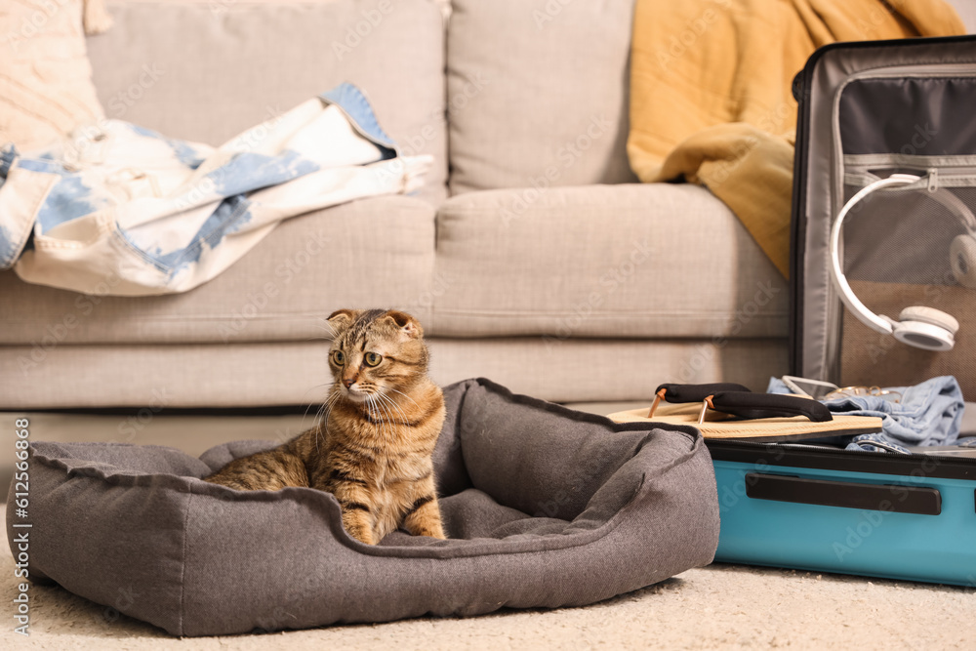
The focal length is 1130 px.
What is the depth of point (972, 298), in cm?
141.1
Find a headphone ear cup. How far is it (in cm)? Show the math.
Position in the image: (930, 317)
Edges: (902, 311), (958, 324)
Span in pixels = sqrt((958 - 902)**2 + (324 - 311)**2) = 57 px
Physical span ~ 7.2 cm
Depth = focal length * physical span / span in pixels = 1130 * 7.2 / 57 = 142.7 cm
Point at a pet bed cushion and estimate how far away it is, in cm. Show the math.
Position in the image: (319, 575)
Edges: (12, 536), (714, 502)
Span in pixels = sqrt((714 - 12)**2 + (536 - 502)**2) = 703 px
Physical span ~ 64.6 cm
Depth = focal length * physical span / span in pixels = 1130 * 64.6 / 703 = 103.8 cm
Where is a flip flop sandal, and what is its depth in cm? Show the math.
Position in the image: (748, 414)
Edges: (611, 414), (880, 426)
Span in pixels = sqrt((880 - 611)**2 + (426 - 414)**2) = 269 px
Physical span ~ 29.4 cm
Depth = focal length * physical span / span in pixels = 1130 * 29.4 / 269 = 123.5 cm
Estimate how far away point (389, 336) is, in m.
1.187
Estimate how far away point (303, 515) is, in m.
0.995
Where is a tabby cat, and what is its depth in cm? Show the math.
Position in the image: (364, 432)
Edges: (346, 530), (403, 313)
Span in pixels = sqrt((403 - 346)**2 + (530 - 313)**2) = 224 px
Physical span ~ 23.5 cm
Depth = focal length * physical span / span in pixels = 1130 * 23.5 / 224 = 118.5 cm
